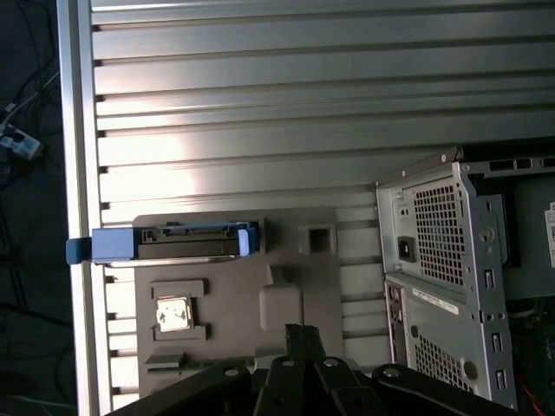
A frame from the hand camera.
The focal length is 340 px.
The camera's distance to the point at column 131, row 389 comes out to 36.5 cm.
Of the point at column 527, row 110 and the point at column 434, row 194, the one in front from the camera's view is the point at column 434, row 194.
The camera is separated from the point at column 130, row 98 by 37.6 cm.
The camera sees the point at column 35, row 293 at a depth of 114.6 cm.
